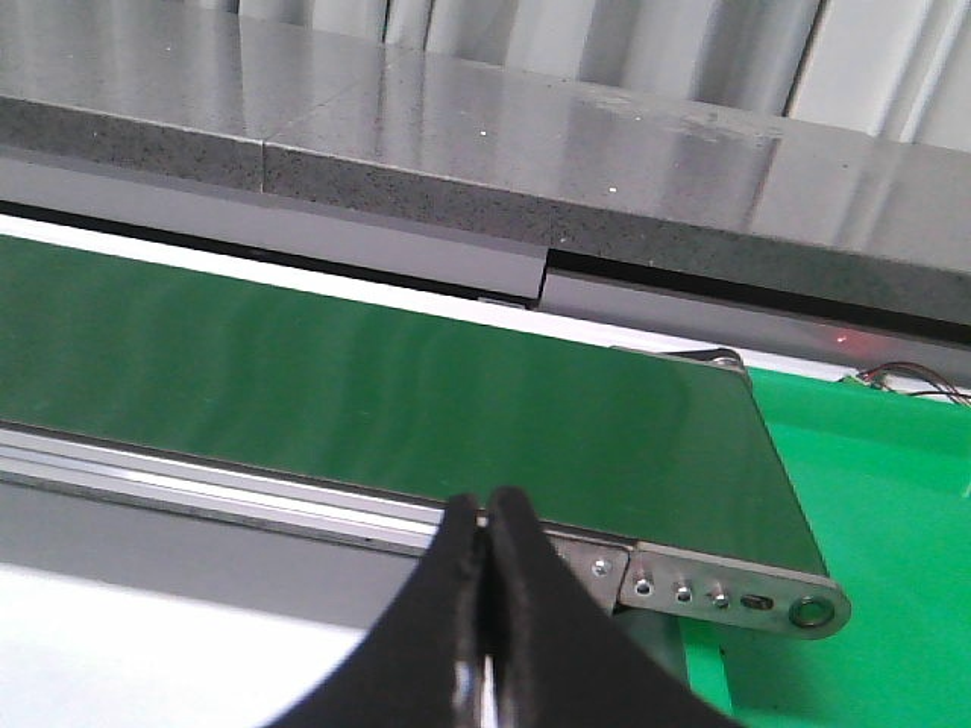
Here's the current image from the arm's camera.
The lateral correction needed for the green conveyor belt at (119, 349) is to the left.
The depth of the green conveyor belt at (119, 349) is 33.4 cm.
